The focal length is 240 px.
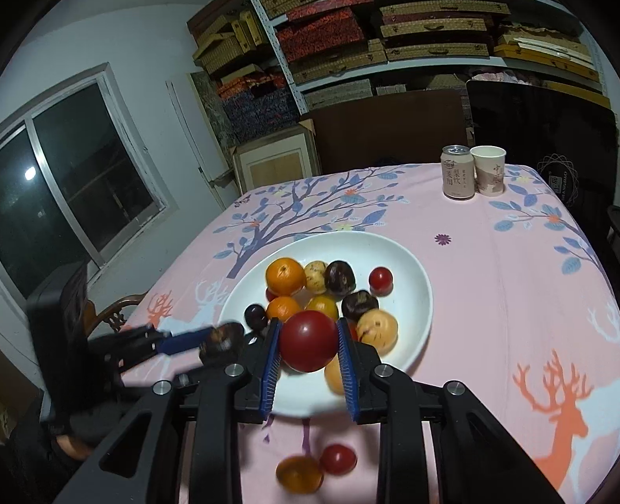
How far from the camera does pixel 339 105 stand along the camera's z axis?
113.2 cm

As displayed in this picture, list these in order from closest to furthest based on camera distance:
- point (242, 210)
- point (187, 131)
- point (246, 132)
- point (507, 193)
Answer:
1. point (507, 193)
2. point (242, 210)
3. point (187, 131)
4. point (246, 132)

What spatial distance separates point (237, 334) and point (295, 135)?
4.411ft

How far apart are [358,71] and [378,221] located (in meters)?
1.057

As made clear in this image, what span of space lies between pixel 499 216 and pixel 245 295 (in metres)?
0.422

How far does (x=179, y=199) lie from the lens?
1344 millimetres

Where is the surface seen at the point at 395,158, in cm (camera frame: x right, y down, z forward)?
(45.4, -50.4, 116.8)

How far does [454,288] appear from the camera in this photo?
25.1cm

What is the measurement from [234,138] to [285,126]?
0.474 m

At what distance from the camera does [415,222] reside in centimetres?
37.3

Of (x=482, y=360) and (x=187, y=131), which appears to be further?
(x=187, y=131)

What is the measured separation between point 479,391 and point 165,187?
1612 millimetres

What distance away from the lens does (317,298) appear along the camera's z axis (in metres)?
0.258

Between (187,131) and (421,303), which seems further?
(187,131)

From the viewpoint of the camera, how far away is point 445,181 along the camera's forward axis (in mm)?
386

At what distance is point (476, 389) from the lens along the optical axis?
6.05 inches

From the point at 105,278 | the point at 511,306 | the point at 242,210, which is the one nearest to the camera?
the point at 511,306

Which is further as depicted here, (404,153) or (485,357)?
(404,153)

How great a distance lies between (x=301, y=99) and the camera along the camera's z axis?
1.217 m

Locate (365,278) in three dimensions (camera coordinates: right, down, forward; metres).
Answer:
(0.071, 0.034, 0.303)

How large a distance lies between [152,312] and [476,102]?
1.360 metres

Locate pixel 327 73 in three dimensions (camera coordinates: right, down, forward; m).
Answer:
(0.093, -0.950, 1.033)

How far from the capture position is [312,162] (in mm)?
1326
